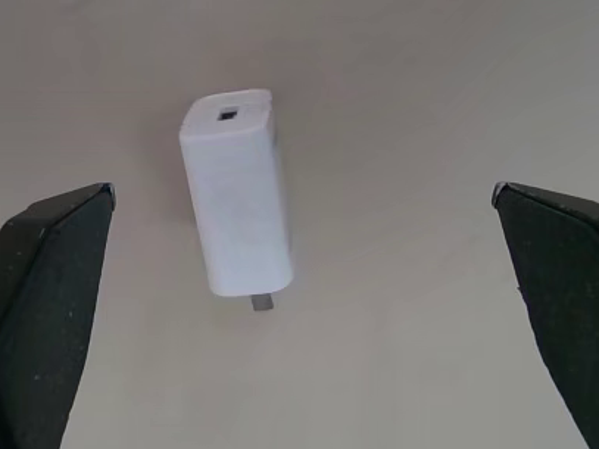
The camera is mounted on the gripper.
the white charger at column 237, row 193_width (m) = 0.024
real length of the white charger at column 237, row 193 (m) = 0.058
the white charger at column 237, row 193 depth from viewpoint (m) = 0.151
